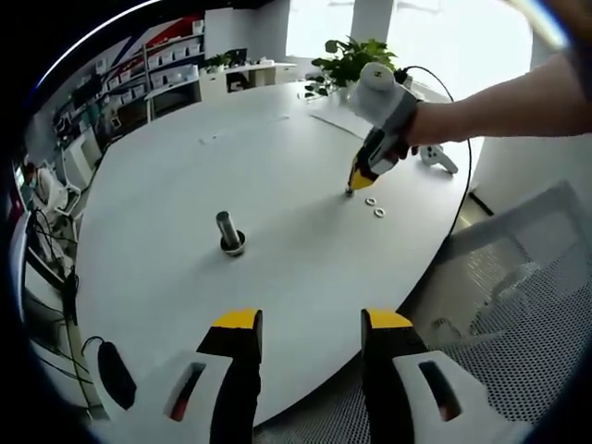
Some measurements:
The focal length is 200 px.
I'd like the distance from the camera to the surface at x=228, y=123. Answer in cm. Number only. 55.1
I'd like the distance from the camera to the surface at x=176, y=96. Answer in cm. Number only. 334.8
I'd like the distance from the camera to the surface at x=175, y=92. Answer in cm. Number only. 326.0
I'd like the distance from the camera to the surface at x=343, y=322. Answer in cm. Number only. 21.0
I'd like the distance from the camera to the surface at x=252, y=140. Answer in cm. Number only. 46.8
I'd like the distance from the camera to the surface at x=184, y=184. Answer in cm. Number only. 34.7
